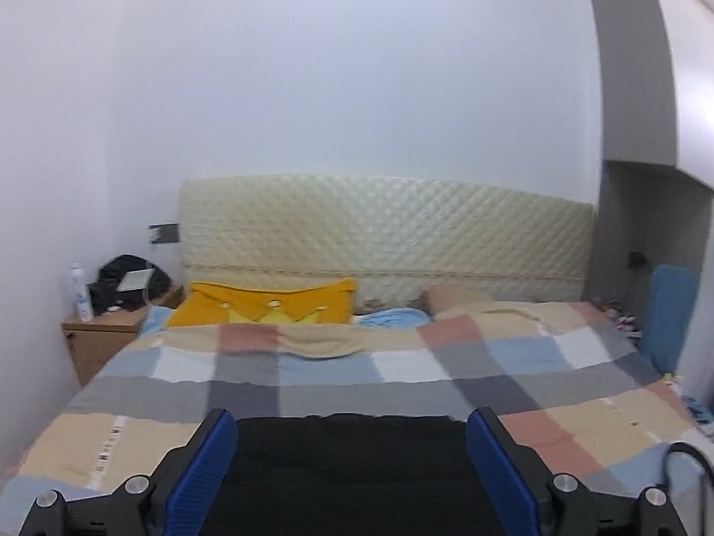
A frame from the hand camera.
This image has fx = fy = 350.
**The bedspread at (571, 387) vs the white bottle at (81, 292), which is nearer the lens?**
The bedspread

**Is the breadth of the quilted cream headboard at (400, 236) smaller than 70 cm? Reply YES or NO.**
YES

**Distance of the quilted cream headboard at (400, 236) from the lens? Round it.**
About 127 cm

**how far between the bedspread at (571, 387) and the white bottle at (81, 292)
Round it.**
About 166 cm

